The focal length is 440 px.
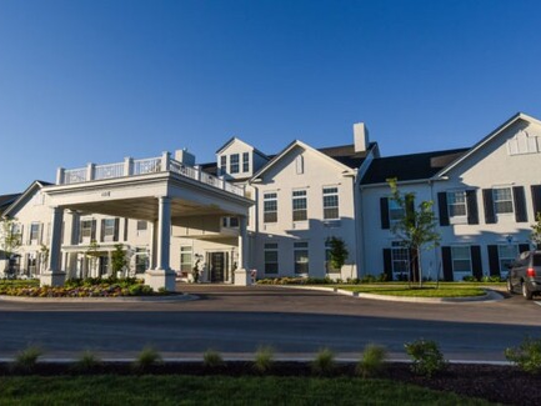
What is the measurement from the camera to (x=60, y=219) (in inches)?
885

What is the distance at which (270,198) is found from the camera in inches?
1216

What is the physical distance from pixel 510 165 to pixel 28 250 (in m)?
39.4

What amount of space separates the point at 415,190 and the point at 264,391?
82.3ft

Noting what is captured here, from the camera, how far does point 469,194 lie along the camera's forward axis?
87.4 feet

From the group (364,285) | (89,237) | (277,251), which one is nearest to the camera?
(364,285)

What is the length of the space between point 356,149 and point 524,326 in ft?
79.7

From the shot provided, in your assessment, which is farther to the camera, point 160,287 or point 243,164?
point 243,164

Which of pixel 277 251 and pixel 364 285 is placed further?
pixel 277 251

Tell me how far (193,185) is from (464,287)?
13266mm

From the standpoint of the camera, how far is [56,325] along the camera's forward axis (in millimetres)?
10781

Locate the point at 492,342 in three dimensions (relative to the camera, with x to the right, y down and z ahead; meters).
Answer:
(4.05, 2.55, 8.01)

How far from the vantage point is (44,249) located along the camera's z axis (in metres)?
37.0

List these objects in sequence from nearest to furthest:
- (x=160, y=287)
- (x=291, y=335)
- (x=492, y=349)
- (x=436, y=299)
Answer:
(x=492, y=349), (x=291, y=335), (x=436, y=299), (x=160, y=287)

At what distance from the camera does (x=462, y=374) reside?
5504 mm

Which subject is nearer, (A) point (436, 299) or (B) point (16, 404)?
(B) point (16, 404)

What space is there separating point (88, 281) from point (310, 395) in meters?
19.8

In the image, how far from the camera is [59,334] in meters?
9.38

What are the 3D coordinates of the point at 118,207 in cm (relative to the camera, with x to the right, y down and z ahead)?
(-844, 28, 2427)

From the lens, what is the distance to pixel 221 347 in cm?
763

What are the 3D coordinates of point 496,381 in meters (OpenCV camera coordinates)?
(2.66, 2.10, 5.17)

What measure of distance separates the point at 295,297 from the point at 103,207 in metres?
12.4

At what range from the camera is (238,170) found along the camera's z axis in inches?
1331
